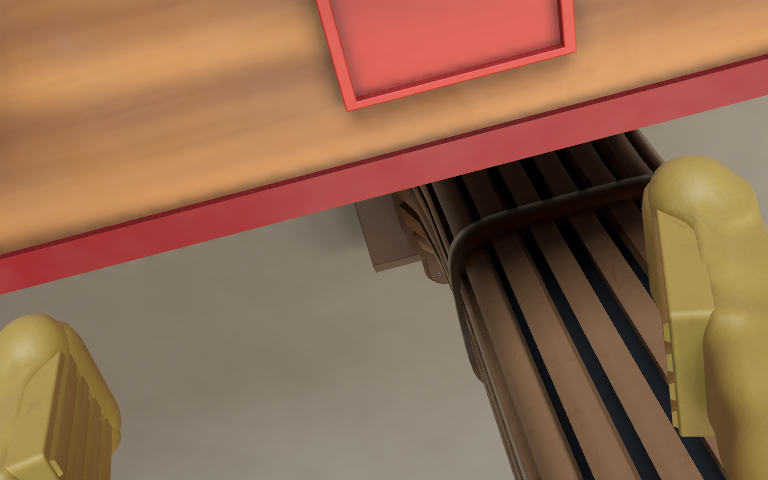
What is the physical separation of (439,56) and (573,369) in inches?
11.55

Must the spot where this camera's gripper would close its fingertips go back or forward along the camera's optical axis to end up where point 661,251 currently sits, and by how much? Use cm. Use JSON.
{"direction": "back", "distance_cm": 2.9}

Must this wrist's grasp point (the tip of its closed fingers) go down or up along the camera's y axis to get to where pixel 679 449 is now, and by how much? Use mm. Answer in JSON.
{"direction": "down", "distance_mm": 121}

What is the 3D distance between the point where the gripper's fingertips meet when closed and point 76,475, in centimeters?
5.5

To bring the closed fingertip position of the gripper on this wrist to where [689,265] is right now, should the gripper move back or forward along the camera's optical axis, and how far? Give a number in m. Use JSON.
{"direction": "back", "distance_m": 0.034}

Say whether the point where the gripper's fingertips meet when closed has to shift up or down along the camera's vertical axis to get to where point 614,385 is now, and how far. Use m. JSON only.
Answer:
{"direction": "down", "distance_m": 0.091}

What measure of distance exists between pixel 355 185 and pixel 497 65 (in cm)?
9.0

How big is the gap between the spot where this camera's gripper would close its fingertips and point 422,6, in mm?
221

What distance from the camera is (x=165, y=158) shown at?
13.88 inches

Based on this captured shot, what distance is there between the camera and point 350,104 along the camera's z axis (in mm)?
339

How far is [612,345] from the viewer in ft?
1.797

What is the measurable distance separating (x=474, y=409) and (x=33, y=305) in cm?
96.7

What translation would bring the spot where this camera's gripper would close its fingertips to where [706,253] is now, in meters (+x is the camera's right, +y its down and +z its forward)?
(0.049, -0.009, -0.033)

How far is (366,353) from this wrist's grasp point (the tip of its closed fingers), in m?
1.446

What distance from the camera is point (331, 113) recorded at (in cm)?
35.0

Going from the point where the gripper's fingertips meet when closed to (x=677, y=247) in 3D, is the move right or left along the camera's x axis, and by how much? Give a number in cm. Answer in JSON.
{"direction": "right", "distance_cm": 4.6}

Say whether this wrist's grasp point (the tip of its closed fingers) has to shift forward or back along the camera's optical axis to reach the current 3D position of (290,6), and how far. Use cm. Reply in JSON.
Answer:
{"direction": "forward", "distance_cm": 18.4}

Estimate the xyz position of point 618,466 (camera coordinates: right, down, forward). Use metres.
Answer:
(0.149, 0.144, 0.467)

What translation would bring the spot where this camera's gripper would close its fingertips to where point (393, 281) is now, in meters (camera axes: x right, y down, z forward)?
(0.023, 0.071, 1.325)

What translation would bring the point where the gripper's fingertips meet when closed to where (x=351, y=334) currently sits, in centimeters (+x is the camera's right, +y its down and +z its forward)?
(-6.4, 18.5, 139.1)
